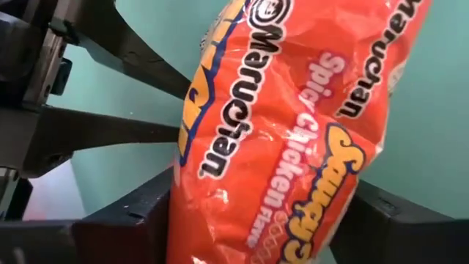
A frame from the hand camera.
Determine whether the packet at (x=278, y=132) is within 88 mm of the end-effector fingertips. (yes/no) yes
